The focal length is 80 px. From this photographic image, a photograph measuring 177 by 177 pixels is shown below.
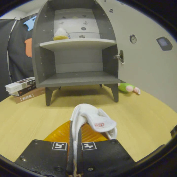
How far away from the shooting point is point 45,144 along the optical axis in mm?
54

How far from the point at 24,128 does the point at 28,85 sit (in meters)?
0.323

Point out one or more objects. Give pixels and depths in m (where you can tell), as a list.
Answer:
- plush toy (128, 88): 0.458 m
- pale wood-grain tabletop (17, 123): 0.191 m
- white slipper (92, 119)
- plain light grey wall (150, 66)

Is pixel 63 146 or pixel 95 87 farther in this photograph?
pixel 95 87

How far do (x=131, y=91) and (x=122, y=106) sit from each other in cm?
16.8

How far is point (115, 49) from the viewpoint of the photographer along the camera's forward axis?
32.2cm

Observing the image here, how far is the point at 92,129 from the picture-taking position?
0.107 m

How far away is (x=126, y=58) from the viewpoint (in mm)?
251

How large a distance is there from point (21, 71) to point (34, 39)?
70.9cm

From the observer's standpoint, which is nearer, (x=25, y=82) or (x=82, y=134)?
(x=82, y=134)

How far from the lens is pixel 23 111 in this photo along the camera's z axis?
0.270 m

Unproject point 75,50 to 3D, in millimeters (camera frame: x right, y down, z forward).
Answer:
(-71, -283, 468)

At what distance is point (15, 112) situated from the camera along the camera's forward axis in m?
0.247

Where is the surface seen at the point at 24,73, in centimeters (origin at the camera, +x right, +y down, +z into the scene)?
(-67.5, -19.6, 66.1)

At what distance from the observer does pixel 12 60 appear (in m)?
0.562

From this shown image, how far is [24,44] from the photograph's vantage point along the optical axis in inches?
21.21

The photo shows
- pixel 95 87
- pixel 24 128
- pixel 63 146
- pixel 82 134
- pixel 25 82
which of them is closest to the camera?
pixel 63 146

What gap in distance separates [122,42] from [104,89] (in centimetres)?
39.5
